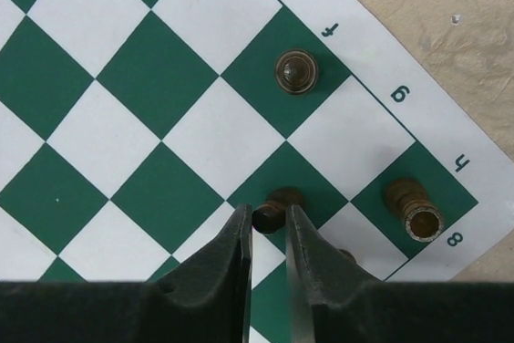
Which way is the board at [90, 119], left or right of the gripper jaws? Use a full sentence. Relative to my fingers, the board at [90, 119] is on my left.
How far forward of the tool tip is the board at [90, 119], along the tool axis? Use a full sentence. The board at [90, 119] lies ahead of the gripper tips, along the gripper axis, by 4.0 centimetres.
